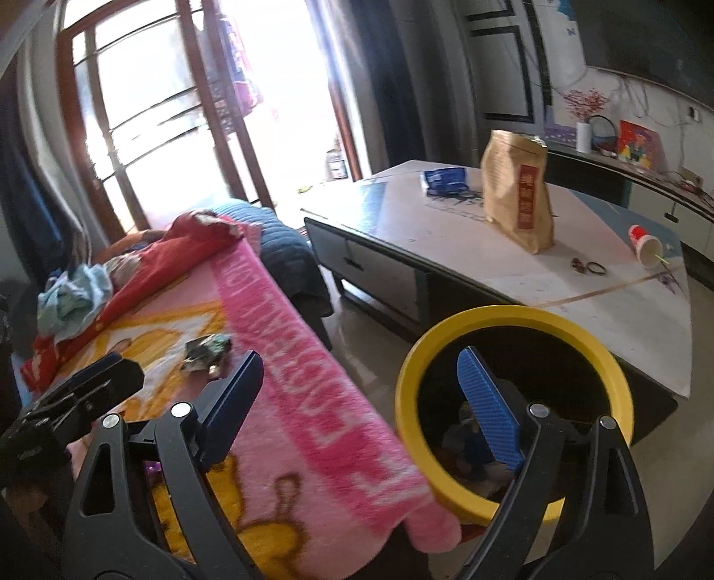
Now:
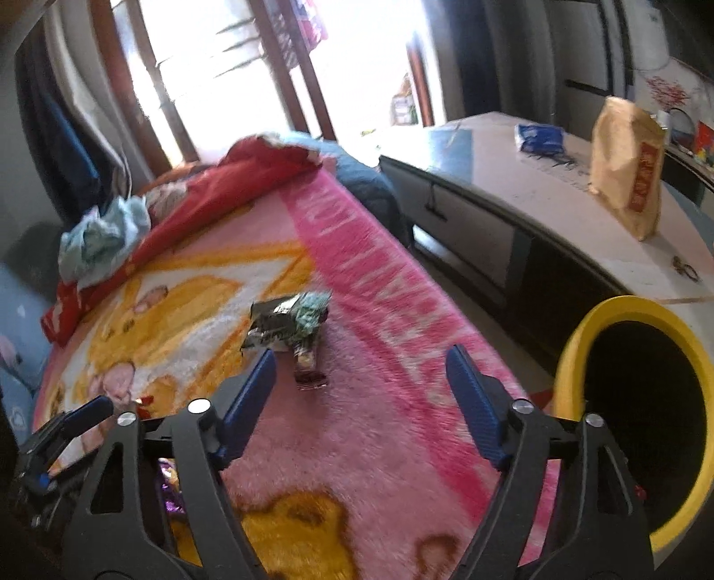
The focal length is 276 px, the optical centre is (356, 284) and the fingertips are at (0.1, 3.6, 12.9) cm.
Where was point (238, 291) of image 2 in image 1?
[180, 338]
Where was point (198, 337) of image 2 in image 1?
[153, 370]
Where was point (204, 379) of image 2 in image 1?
[159, 395]
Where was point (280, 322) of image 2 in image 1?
[201, 352]
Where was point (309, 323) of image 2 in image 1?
[216, 349]
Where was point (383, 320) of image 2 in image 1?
[264, 347]
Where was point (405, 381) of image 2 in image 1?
[272, 381]
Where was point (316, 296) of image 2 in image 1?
[224, 334]
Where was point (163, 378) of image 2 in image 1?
[131, 399]
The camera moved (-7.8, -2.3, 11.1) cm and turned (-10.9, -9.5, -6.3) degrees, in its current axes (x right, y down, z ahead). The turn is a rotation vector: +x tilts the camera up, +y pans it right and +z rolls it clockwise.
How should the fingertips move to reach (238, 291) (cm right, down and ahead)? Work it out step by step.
In image 1: (180, 338)
Lens distortion: too large to triangulate
Depth ≈ 27.1 cm
Right of the camera ≈ -12.4 cm
Down from the camera ≈ 0.8 cm
From the fingertips = (right, down, depth) - fingertips = (-12.4, 0.8, 27.1) - (0.1, 3.6, 12.9) = (-12.5, -2.8, 14.2) cm
Between the fingers? no
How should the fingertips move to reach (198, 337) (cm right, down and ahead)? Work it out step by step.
In image 1: (153, 370)
Lens distortion: too large to triangulate
Depth ≈ 23.8 cm
Right of the camera ≈ -15.7 cm
Down from the camera ≈ 5.3 cm
From the fingertips = (right, down, depth) - fingertips = (-15.7, 5.3, 23.8) - (0.1, 3.6, 12.9) = (-15.8, 1.7, 10.9) cm
Between the fingers? no
